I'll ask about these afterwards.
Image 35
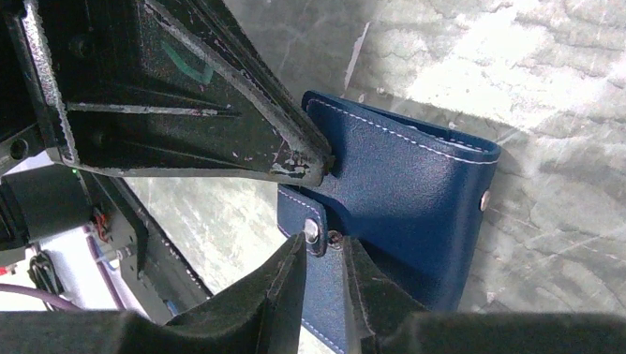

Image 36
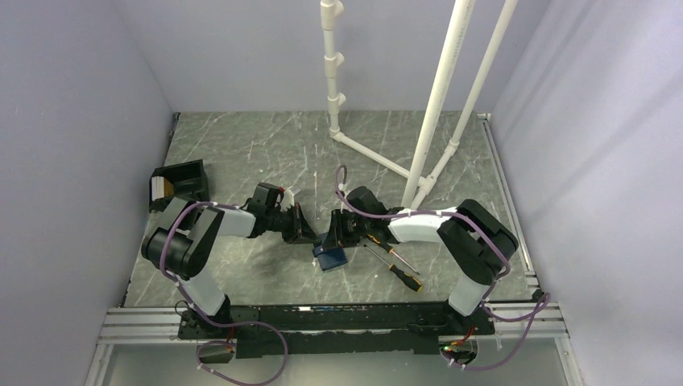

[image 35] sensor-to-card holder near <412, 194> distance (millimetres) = 124
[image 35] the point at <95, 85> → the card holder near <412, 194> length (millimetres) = 104
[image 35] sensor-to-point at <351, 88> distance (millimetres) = 149
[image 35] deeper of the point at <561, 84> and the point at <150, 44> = point at <150, 44>
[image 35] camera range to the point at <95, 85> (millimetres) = 130
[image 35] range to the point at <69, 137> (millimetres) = 128
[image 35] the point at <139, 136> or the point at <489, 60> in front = point at <489, 60>
